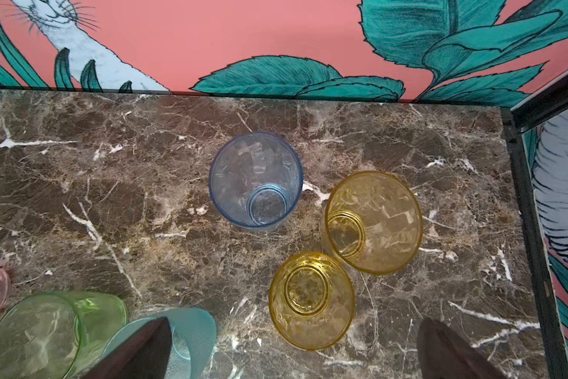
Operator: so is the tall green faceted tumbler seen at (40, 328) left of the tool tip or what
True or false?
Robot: true
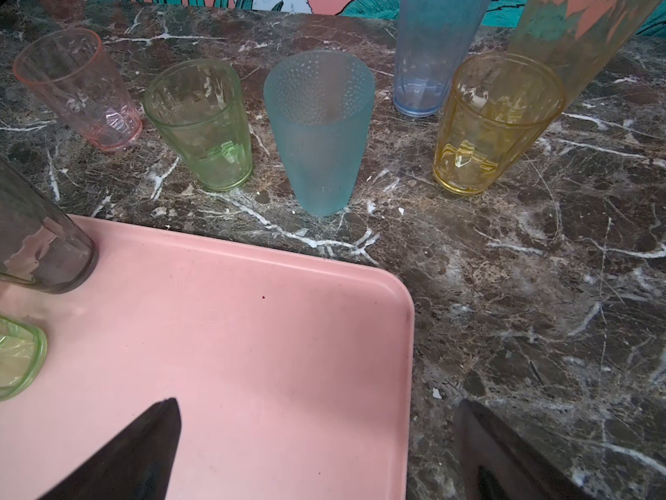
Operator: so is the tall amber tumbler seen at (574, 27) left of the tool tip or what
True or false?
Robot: false
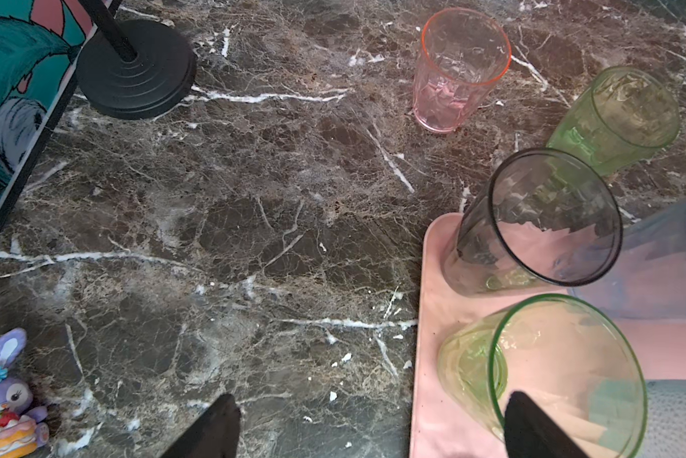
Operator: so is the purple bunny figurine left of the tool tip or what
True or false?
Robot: true
